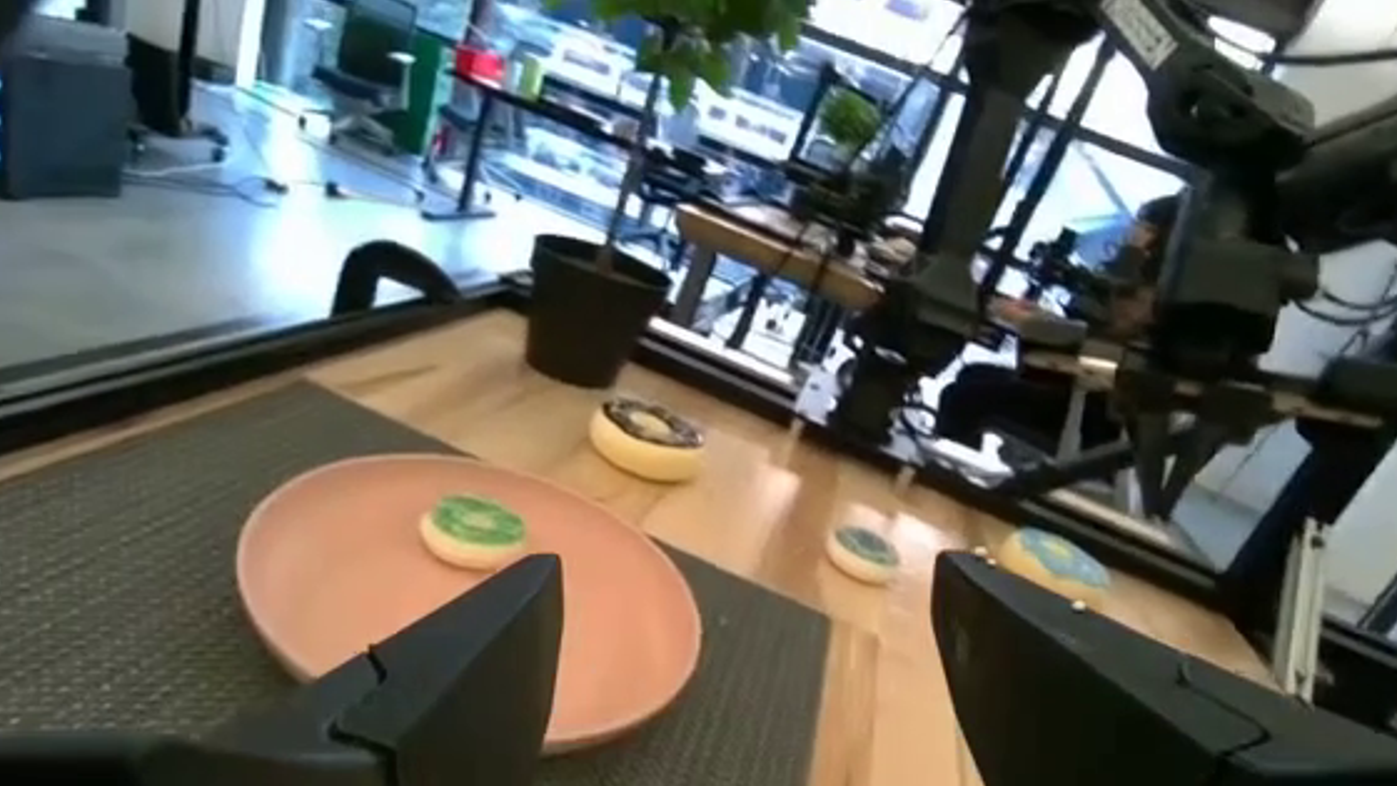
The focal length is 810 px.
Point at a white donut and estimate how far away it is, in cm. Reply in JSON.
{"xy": [644, 440], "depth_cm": 54.5}
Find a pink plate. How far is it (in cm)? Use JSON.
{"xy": [340, 572], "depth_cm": 34.2}
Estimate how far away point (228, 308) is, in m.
2.730
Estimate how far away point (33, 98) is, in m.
2.889
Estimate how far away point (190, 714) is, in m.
0.265
